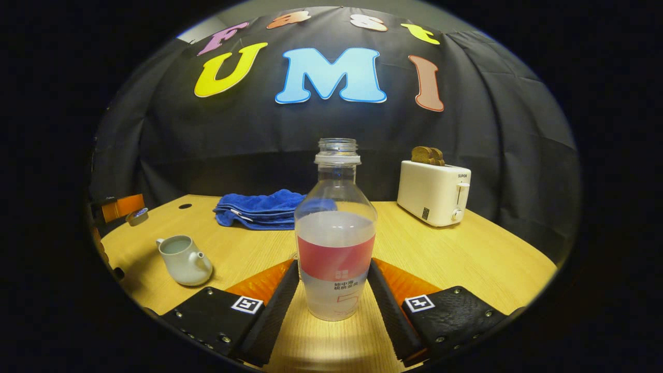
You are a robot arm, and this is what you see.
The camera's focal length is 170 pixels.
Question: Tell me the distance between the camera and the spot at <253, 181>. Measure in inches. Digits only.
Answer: 21

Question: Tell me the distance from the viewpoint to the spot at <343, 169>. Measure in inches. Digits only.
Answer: 4

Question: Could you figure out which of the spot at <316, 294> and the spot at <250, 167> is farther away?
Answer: spot at <250, 167>

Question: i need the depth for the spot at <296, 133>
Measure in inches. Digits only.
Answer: 19

